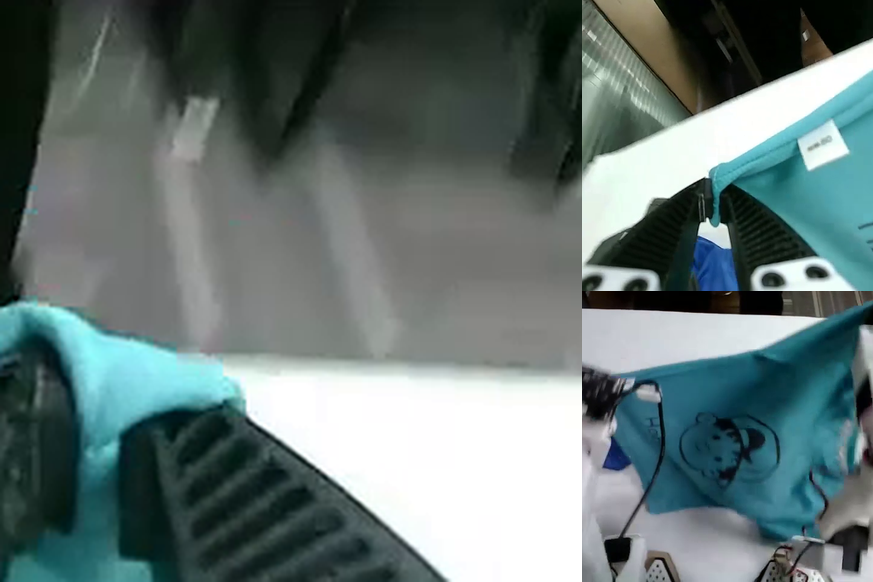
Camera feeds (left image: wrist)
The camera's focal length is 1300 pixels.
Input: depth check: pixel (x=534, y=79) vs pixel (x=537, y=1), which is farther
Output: pixel (x=534, y=79)
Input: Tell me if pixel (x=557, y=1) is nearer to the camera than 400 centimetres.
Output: yes
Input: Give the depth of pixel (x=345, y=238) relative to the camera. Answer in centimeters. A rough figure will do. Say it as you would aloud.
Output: one hundred seventy-one centimetres
